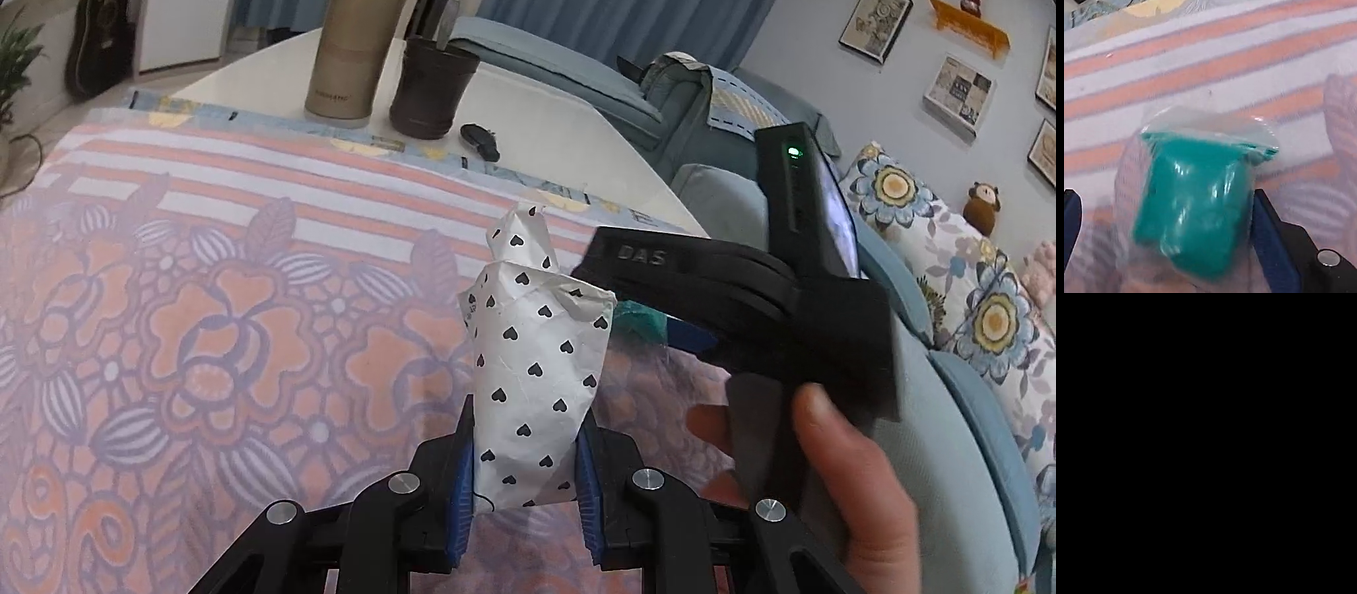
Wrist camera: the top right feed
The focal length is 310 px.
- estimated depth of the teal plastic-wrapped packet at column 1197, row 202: 10.0 cm.
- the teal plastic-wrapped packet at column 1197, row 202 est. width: 4.0 cm.
